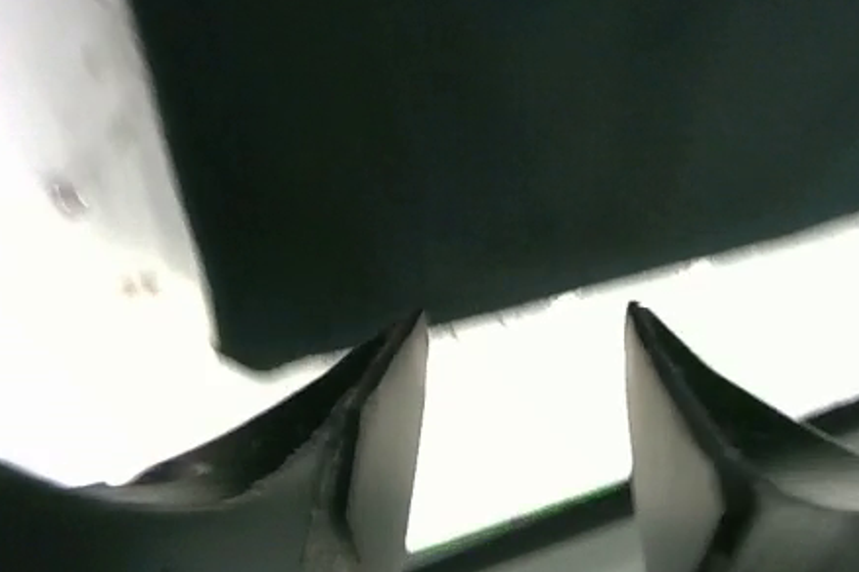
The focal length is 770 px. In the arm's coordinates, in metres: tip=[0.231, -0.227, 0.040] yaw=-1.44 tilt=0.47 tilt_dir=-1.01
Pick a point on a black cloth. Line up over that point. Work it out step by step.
Black cloth: at (507, 32)
Spot straight below the gripper: (472, 250)
Offset right in the picture ≈ 0.011 m
Offset up in the picture ≈ 0.048 m
Picture right, in the arm's axes = (cos(yaw), sin(yaw)) = (cos(-1.44), sin(-1.44)) = (0.130, -0.991)
Picture up, in the arm's axes = (-sin(yaw), cos(yaw)) = (0.991, 0.130)
Move = offset right × picture right + offset up × picture up = 0.011 × (0.130, -0.991) + 0.048 × (0.991, 0.130) = (0.049, -0.005) m
Target = tip + move = (0.231, -0.227) + (0.049, -0.005) = (0.280, -0.232) m
Distance to move = √(0.049² + (-0.005)²) = 0.049 m
Lined up before moving (within 0.02 m)? 0.049 ≥ 0.02, so no
